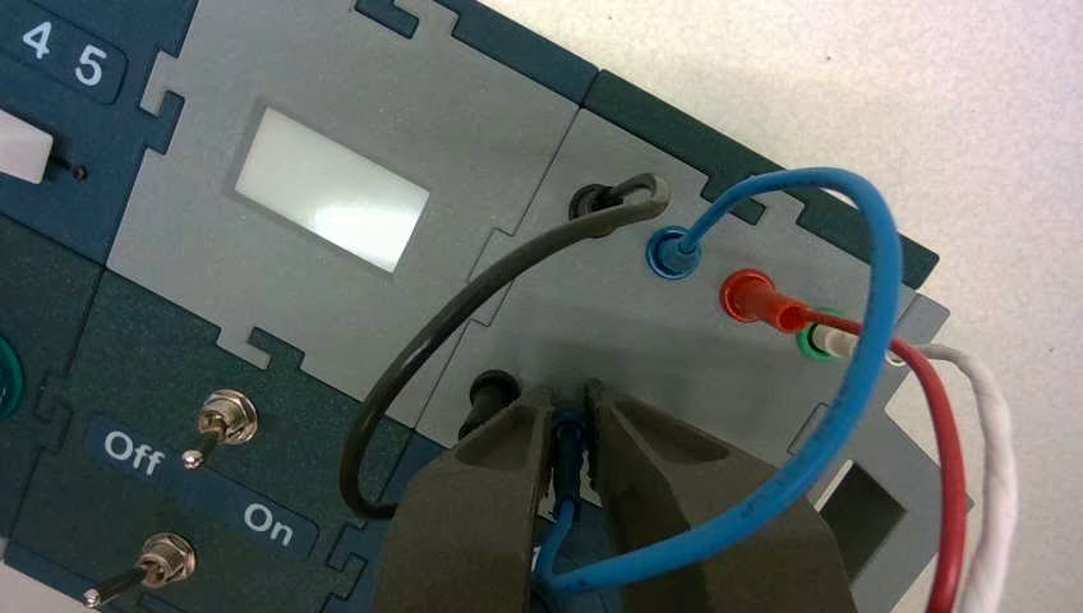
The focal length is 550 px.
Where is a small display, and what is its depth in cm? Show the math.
Position in the image: (331, 190)
Endpoints: (247, 146), (411, 235)
Size in pixels = √((411 - 247)² + (235 - 146)²) = 187 px
Actual size ≈ 4.9 cm
Distance = focal length · actual size / size in pixels = 550 · 4.9 / 187 = 14.4 cm
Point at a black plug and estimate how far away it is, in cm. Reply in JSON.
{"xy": [492, 387], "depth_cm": 14.2}
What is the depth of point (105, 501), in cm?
16.5
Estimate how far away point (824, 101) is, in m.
0.209
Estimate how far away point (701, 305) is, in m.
0.142
